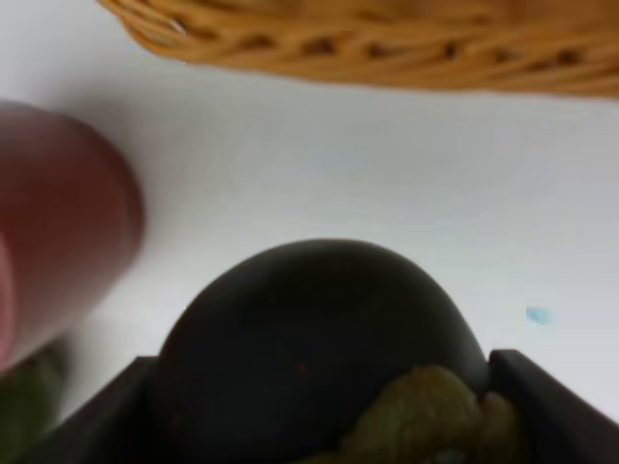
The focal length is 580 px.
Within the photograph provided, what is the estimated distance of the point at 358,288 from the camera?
9.5 cm

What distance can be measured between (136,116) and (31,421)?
11.1 cm

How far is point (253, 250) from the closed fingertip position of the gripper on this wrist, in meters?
0.100

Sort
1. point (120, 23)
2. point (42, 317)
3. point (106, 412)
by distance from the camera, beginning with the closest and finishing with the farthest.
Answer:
point (106, 412) → point (42, 317) → point (120, 23)

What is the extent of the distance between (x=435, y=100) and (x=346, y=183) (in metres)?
0.041

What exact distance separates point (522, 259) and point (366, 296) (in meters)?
0.130

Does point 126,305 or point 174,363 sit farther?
point 126,305

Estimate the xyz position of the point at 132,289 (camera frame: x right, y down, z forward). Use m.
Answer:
(-0.066, 0.020, 0.220)

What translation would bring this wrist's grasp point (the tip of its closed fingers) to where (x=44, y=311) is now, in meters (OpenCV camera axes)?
(-0.073, -0.011, 0.033)

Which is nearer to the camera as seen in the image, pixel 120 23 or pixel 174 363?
pixel 174 363

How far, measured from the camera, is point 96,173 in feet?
0.605

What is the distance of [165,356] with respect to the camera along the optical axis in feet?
0.324

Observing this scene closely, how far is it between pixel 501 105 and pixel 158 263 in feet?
0.438

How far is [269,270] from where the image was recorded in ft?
0.329

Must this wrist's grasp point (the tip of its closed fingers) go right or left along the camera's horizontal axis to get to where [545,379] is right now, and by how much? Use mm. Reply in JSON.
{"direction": "right", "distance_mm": 36}

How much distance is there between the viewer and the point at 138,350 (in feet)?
0.741

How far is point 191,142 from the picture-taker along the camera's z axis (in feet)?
0.677

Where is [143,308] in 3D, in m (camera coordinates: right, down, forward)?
(-0.062, 0.027, 0.222)

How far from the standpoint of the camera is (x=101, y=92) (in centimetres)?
20.5

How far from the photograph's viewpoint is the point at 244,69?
0.645 ft

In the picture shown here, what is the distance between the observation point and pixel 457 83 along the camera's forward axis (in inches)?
7.58

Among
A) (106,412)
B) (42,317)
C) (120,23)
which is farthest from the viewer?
(120,23)

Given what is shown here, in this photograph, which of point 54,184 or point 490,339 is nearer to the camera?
point 54,184

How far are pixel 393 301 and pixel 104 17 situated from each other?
15.7 centimetres

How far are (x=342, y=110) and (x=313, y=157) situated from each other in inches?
0.74

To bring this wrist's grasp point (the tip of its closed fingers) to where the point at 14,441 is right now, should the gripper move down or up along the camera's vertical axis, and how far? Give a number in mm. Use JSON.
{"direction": "down", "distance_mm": 37}

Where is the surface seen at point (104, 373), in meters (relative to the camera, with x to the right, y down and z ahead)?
(-0.079, 0.053, 0.229)
